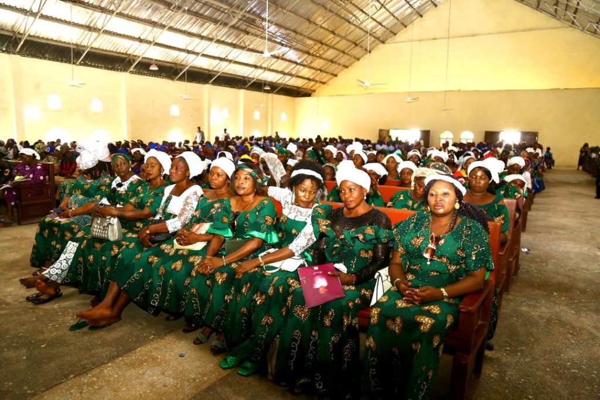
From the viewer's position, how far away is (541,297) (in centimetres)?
398

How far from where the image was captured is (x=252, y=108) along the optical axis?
24750 millimetres

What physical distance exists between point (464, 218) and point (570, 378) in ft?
4.24

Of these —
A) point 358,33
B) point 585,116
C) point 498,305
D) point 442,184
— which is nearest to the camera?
point 442,184

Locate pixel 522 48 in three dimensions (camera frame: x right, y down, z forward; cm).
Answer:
(1139, -772, 2092)

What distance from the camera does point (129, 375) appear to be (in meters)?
2.63

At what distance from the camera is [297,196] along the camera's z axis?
10.3 feet

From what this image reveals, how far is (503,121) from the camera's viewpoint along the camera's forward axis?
20.5m

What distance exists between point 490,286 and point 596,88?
2103 cm

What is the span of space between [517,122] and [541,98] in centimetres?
144

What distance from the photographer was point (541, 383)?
2.58 meters

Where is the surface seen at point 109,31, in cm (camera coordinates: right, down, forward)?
(-706, -627, 1522)

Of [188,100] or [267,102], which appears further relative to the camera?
[267,102]

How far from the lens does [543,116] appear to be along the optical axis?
19641 mm

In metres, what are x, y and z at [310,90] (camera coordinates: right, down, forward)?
(0.69, -7.36, 27.53)

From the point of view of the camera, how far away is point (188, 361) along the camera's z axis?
281cm

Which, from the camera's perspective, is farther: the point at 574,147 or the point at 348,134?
the point at 348,134

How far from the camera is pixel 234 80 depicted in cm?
2312

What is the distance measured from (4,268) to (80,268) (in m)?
1.52

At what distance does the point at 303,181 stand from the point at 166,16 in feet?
48.2

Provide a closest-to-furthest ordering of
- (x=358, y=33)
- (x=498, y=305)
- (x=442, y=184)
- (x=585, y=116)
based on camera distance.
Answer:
1. (x=442, y=184)
2. (x=498, y=305)
3. (x=585, y=116)
4. (x=358, y=33)

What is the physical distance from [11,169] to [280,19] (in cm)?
1359

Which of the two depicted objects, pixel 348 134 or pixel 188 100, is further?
pixel 348 134
